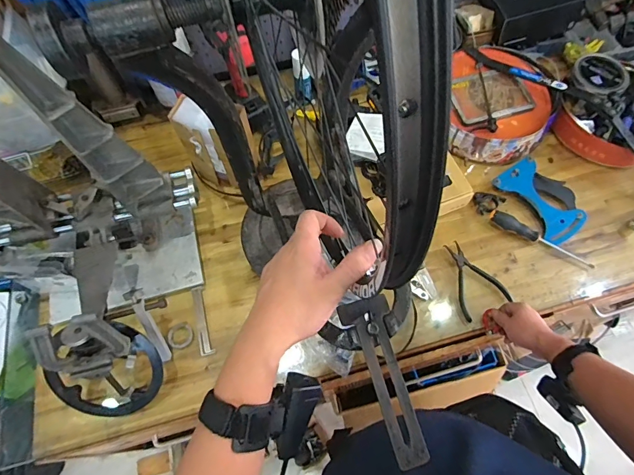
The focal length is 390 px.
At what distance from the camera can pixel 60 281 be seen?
75.5 centimetres

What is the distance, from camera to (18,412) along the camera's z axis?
0.719 meters

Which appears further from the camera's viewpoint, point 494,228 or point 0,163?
point 494,228

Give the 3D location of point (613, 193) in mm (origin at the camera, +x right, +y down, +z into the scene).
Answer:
(678, -101, 851)

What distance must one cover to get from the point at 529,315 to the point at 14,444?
914 mm

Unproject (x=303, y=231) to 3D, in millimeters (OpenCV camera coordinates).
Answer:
(-12, -5, 368)

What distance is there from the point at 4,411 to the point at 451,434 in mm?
755

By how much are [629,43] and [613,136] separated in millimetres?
360

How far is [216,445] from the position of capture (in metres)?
0.309

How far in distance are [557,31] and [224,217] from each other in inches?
37.30

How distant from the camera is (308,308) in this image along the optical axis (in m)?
0.329

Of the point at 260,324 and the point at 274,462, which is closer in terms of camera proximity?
the point at 260,324

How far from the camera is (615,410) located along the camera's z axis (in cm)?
43.0

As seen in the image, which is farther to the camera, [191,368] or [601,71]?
[601,71]

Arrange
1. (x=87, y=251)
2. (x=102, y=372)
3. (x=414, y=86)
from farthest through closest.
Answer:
(x=87, y=251), (x=102, y=372), (x=414, y=86)

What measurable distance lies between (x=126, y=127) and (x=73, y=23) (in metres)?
0.690

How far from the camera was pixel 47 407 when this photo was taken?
0.671 m

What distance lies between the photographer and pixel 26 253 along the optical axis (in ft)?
2.422

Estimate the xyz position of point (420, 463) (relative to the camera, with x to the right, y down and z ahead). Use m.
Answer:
(0.088, 0.191, 0.323)

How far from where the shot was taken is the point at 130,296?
2.124ft

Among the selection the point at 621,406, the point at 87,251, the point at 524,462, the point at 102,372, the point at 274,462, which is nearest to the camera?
the point at 524,462

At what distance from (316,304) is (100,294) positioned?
1.616 ft

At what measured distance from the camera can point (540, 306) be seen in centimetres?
75.3
